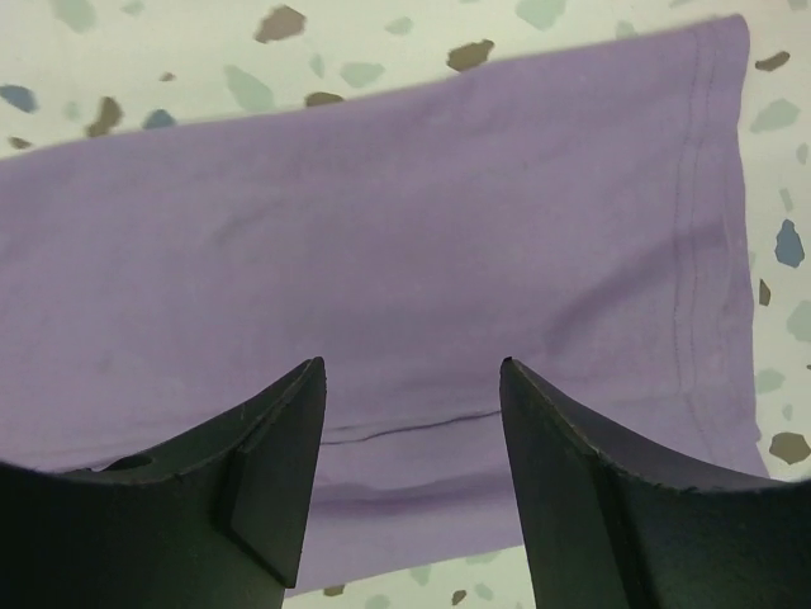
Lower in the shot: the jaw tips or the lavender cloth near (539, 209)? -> The jaw tips.
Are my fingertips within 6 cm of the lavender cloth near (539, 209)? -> No.
